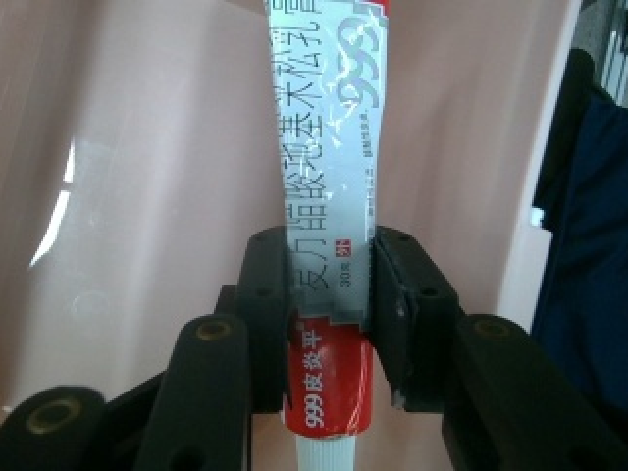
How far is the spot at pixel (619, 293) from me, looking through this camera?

About 11.8in

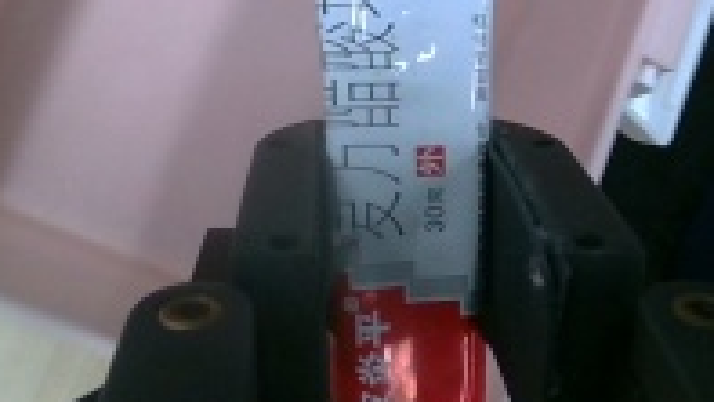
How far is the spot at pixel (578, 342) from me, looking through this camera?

About 3.1in

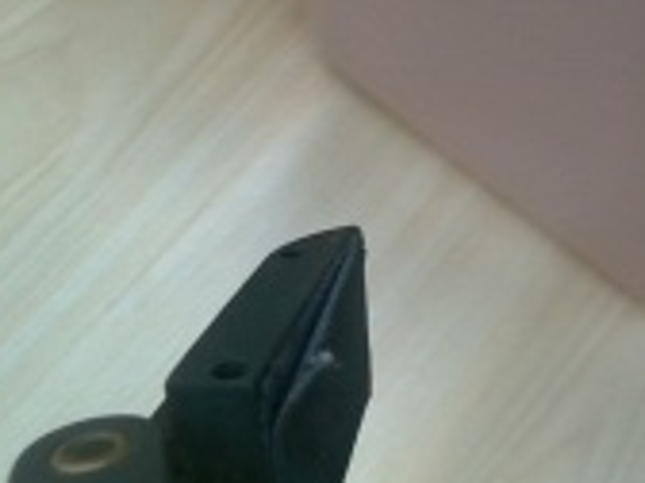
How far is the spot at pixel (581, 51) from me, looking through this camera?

About 6.1in

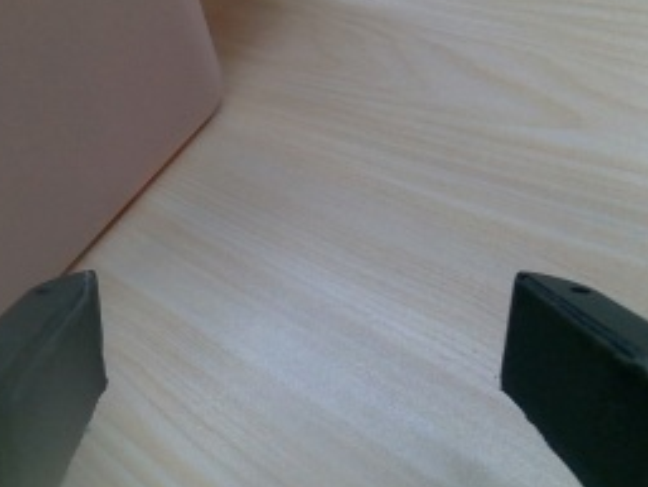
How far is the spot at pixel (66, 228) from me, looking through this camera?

About 7.2in

